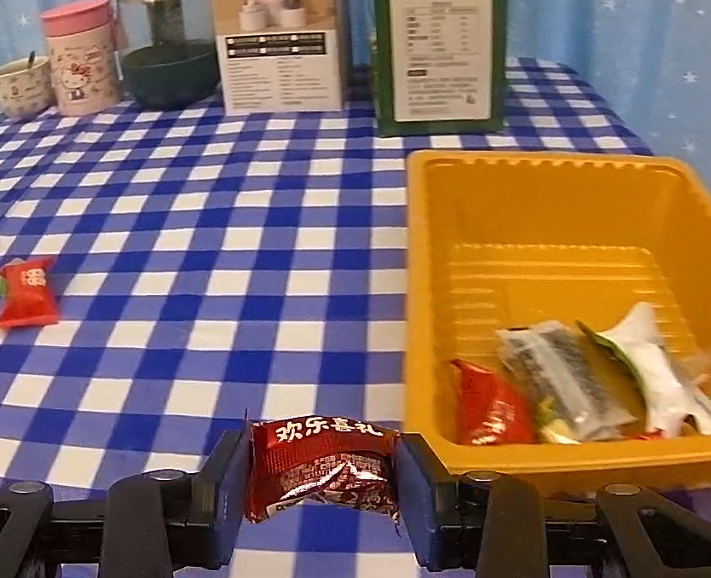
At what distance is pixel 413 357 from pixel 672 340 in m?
0.193

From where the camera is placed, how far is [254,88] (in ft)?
2.190

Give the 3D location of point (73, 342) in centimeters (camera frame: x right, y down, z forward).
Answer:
(-18.5, 3.5, 39.2)

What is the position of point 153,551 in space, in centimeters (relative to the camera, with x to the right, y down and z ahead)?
(-2.5, 3.2, 7.1)

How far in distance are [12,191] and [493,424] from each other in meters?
0.511

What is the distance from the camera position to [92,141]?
2.134 feet

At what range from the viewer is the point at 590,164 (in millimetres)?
429

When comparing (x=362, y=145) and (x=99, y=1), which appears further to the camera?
(x=99, y=1)

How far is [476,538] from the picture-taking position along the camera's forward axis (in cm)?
9.1

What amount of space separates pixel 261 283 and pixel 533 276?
18.6 centimetres

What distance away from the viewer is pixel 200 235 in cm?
48.2

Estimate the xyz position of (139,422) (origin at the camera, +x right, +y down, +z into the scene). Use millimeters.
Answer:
(-119, 74, 335)

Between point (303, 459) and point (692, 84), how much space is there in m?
0.899

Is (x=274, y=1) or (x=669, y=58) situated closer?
(x=274, y=1)

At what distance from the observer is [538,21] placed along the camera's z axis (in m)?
0.819

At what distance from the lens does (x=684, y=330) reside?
0.373 metres

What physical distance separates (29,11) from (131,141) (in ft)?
2.067

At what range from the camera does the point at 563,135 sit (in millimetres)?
604

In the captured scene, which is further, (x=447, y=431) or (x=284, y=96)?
(x=284, y=96)

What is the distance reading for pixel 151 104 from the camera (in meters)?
0.713

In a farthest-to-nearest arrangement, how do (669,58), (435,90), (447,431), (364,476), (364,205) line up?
1. (669,58)
2. (435,90)
3. (364,205)
4. (447,431)
5. (364,476)

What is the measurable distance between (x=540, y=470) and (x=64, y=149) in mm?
607

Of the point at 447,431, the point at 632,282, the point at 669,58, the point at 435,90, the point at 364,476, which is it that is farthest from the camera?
the point at 669,58
